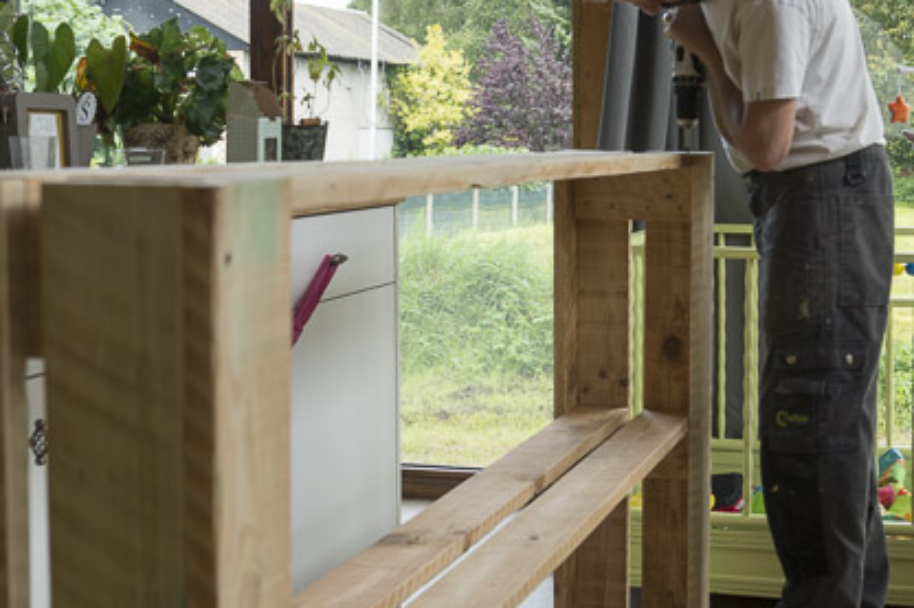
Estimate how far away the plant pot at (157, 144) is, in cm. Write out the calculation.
Opposite edges: (123, 144), (200, 143)
Real span ≈ 11.8 cm
Span in the image = √((200 − 123)² + (144 − 143)²) = 77 px
Focal length ≈ 1740 px
Depth = focal length × real span ÷ span in the image = 1740 × 11.8 ÷ 77 = 266.6 cm
